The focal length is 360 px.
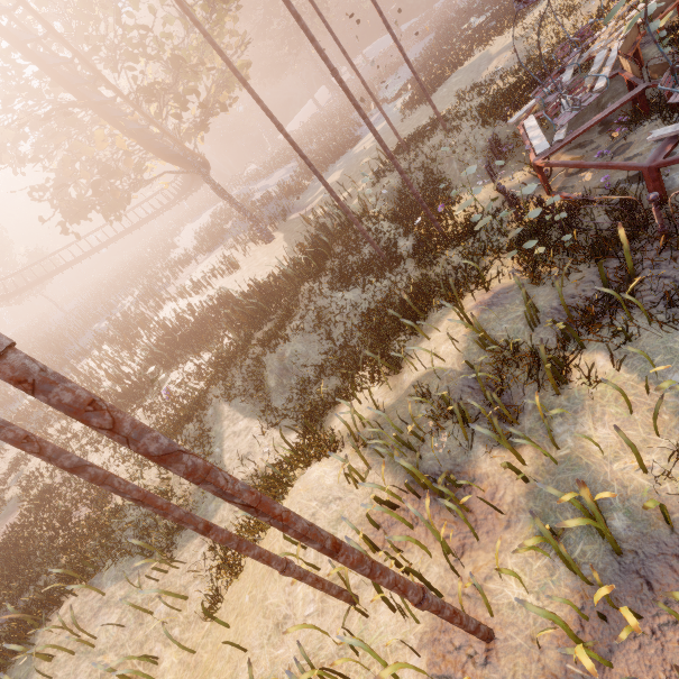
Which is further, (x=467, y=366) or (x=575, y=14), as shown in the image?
(x=575, y=14)

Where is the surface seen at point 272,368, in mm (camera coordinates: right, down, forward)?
(-2221, 946, 11879)

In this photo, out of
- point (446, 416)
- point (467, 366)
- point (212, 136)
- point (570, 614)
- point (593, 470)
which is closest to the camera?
point (570, 614)

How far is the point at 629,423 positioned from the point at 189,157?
22478 millimetres

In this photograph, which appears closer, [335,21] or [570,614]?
[570,614]

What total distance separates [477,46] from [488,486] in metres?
27.6

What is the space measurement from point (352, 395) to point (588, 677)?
6.64m

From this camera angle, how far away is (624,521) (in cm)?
434

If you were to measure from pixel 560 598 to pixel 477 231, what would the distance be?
9298 mm

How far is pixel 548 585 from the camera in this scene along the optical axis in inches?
173

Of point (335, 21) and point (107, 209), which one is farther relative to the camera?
point (335, 21)

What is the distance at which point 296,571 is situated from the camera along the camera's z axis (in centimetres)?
496

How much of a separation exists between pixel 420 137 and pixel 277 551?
18169mm

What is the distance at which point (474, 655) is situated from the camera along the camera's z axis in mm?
4154

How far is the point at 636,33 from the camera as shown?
9.76 metres

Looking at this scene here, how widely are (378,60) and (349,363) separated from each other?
3266 inches

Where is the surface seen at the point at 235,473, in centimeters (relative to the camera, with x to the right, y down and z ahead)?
(-297, 379, 1031)

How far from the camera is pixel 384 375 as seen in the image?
8.83 m

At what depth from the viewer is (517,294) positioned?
7954mm

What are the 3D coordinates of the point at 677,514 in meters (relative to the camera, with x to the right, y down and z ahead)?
(3.84, 1.98, 4.12)

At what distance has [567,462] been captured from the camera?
5.16m

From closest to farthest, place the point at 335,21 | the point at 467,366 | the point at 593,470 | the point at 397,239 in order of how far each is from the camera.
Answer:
the point at 593,470 → the point at 467,366 → the point at 397,239 → the point at 335,21

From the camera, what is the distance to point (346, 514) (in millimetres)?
6807
